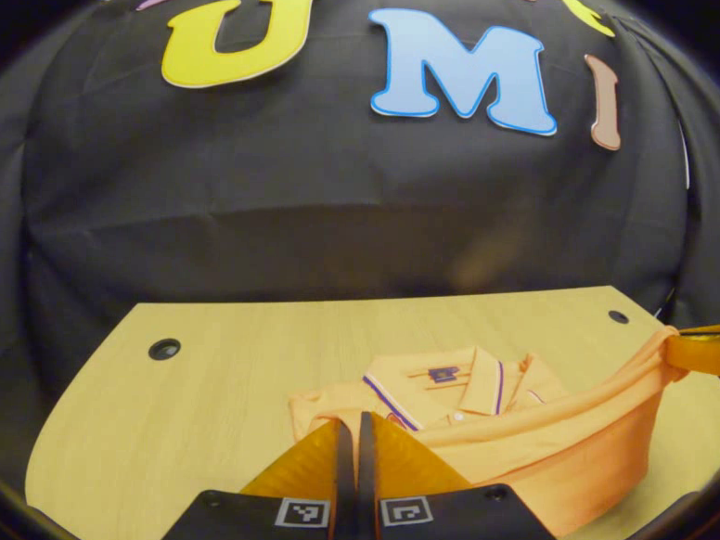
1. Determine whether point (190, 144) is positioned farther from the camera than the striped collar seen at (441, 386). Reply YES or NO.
YES
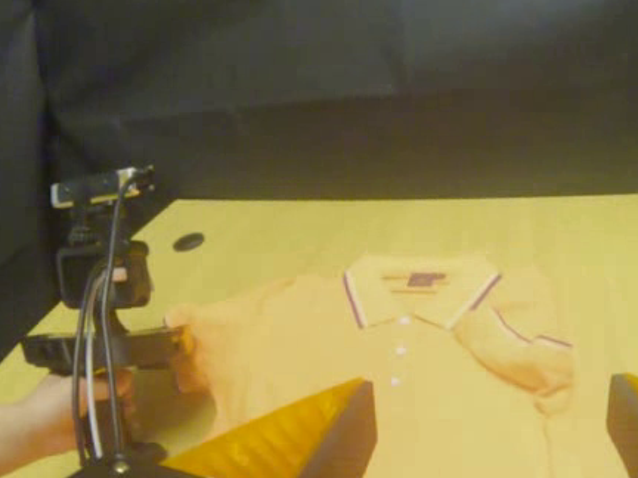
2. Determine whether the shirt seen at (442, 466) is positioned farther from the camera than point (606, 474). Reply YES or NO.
YES
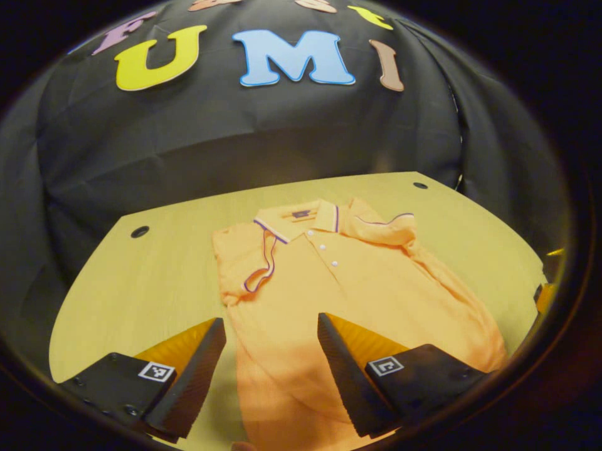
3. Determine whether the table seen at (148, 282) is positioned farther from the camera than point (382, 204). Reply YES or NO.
NO
